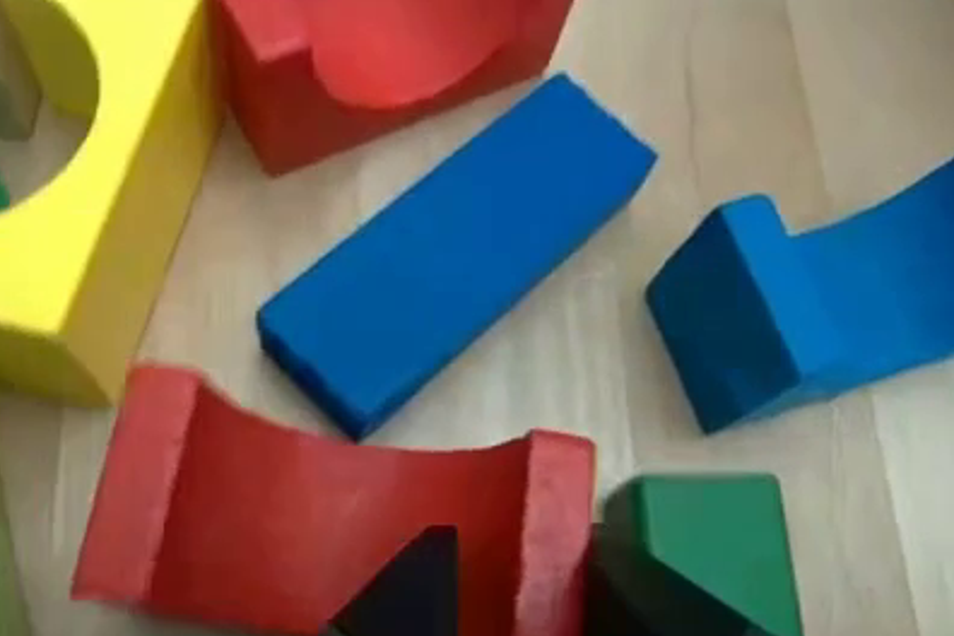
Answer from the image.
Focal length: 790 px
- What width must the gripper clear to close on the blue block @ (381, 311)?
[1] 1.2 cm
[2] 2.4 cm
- 2
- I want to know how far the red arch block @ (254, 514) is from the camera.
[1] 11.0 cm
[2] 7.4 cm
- 1
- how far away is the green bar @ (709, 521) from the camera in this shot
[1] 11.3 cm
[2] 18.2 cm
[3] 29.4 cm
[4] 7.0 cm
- 1
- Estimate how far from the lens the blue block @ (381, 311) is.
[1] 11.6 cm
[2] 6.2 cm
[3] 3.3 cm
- 1
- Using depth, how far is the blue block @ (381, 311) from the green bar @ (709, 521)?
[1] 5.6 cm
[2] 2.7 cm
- 1
